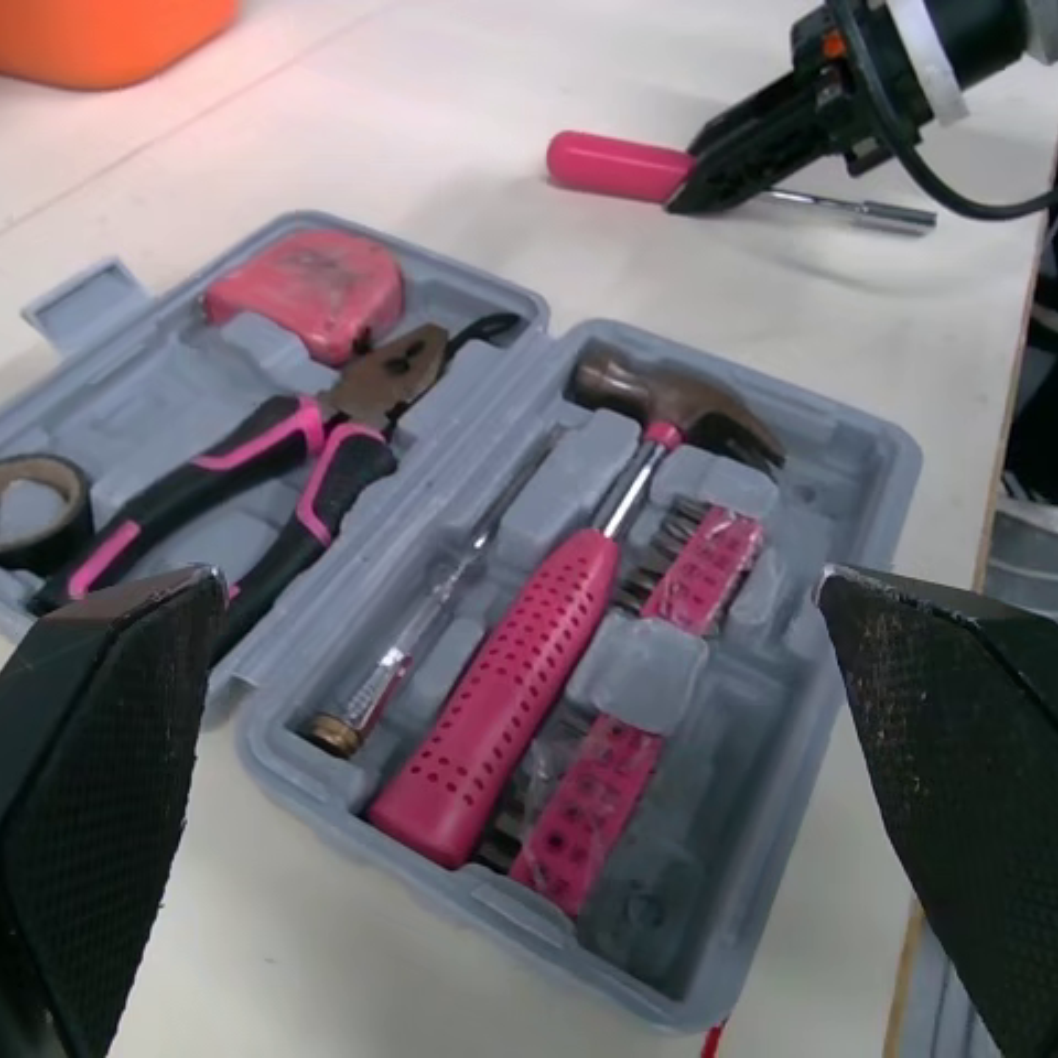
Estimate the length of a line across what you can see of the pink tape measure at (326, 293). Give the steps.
Physical size ≈ 6.2 cm
Edges: (243, 264), (398, 319)
Apparent size = √((398 − 243)² + (319 − 264)²) = 164 px
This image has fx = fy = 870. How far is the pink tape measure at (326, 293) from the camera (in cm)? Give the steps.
Distance = focal length × physical size / apparent size = 870 × 6.2 / 164 = 32.9 cm
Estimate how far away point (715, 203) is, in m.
0.393
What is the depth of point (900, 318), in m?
0.359
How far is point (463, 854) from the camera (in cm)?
19.2
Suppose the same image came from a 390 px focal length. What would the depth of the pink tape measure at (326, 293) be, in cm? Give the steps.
Distance = focal length × physical size / apparent size = 390 × 6.2 / 164 = 14.7 cm
